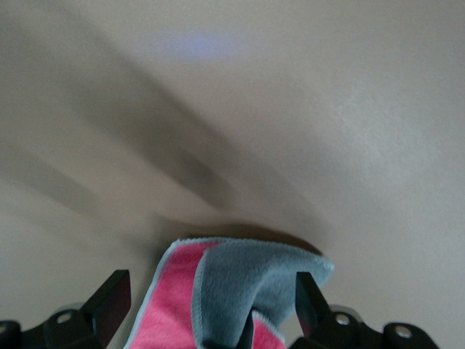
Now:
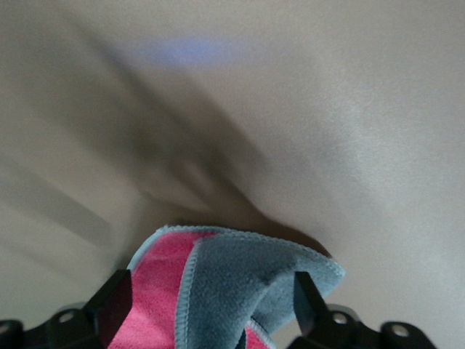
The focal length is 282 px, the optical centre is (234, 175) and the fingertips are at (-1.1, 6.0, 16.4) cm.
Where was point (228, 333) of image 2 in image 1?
[233, 320]
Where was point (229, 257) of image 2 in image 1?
[230, 259]
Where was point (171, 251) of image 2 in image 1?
[186, 259]
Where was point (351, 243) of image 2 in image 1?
[336, 241]
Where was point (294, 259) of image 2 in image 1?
[283, 257]
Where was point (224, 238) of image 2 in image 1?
[225, 245]
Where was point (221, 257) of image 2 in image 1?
[223, 260]
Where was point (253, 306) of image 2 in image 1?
[251, 297]
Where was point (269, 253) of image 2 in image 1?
[261, 254]
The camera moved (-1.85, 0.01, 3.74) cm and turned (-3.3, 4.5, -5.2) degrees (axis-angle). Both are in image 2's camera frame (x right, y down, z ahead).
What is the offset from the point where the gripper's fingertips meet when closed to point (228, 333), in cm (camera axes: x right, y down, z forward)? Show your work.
Same point in image 1: (233, 320)
Lens distortion: small
Corrected for the turn = (233, 320) rotated by (3.3, -4.5, 5.2) degrees = (199, 299)
Parallax in y = 299 - 333 = -34 px
Pixels from centre = 299 - 175 = 124 px
Depth = (focal length × move down - pixels from centre × move ahead) / parallax = (282 × 0.01 - 124 × 3.74) / (-34) = (2.82 - 463.76) / (-34) = -460.94 / (-34) = 13.6 cm
Right of the camera = (x - centre x) × depth / focal length = (228 - 234) × 13.6 / 282 = -0.3 cm
Down from the camera = (y - centre y) × depth / focal length = (333 - 175) × 13.6 / 282 = 7.6 cm
From the fingertips = (right, down, depth) - fingertips = (-0.3, 7.6, 13.6) - (-1.1, 6.0, 16.4) = (0.8, 1.6, -2.8) cm
Between the fingers? maybe
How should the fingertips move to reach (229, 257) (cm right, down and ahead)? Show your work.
Same point in image 1: (230, 259)
Lens distortion: small
Corrected for the turn = (230, 259) rotated by (3.3, -4.5, 5.2) degrees = (201, 240)
Parallax in x = 201 - 229 = -28 px
Pixels from centre = 201 - 234 = -33 px
Depth = (focal length × move right - pixels from centre × move ahead) / parallax = (282 × (-1.85) - (-33) × 3.74) / (-28) = (-521.7 - (-123.42)) / (-28) = -398.28 / (-28) = 14.2 cm
Right of the camera = (x - centre x) × depth / focal length = (229 - 234) × 14.2 / 282 = -0.3 cm
Down from the camera = (y - centre y) × depth / focal length = (257 - 175) × 14.2 / 282 = 4.1 cm
From the fingertips = (right, down, depth) - fingertips = (-0.3, 4.1, 14.2) - (-1.1, 6.0, 16.4) = (0.8, -1.9, -2.2) cm
Between the fingers? no
